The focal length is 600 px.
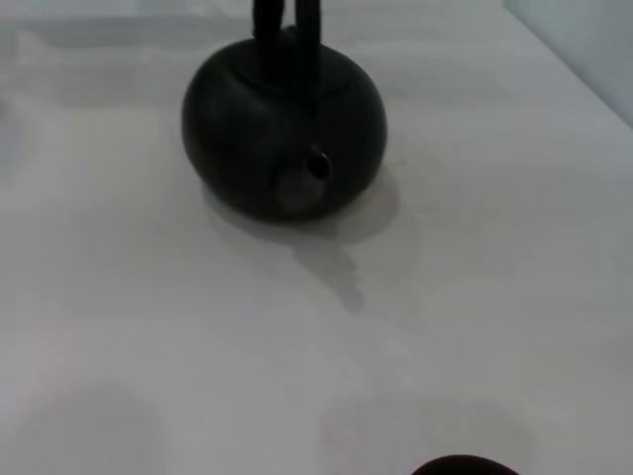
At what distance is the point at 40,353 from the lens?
11.80 inches

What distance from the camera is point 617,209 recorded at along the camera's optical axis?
0.455 meters

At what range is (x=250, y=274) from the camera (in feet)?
1.171

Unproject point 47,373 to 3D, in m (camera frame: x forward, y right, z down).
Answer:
(0.292, -0.133, 0.065)

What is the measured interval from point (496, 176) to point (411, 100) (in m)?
0.118

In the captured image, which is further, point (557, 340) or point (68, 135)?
point (68, 135)

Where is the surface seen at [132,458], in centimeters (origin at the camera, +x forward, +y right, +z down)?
(26.7, -8.4, 9.7)

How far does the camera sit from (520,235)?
0.418m

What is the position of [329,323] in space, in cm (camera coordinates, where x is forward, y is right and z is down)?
(33.8, 0.4, 4.8)

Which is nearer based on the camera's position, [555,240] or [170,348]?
[170,348]

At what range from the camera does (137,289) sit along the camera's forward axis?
33.7 centimetres

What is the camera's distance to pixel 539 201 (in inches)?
17.70

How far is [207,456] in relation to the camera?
0.893 feet

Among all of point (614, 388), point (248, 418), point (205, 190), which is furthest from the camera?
point (205, 190)

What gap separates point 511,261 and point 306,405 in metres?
0.179

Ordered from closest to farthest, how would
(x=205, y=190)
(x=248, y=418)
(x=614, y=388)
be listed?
1. (x=248, y=418)
2. (x=614, y=388)
3. (x=205, y=190)

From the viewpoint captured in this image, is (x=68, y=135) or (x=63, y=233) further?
(x=68, y=135)

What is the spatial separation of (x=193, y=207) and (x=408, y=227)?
0.477ft

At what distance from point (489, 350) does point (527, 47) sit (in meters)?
0.434

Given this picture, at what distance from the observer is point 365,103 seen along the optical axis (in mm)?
365

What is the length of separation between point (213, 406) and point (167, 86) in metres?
0.304

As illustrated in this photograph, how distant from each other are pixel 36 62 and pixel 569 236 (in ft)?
1.445

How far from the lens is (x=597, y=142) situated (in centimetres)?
52.3
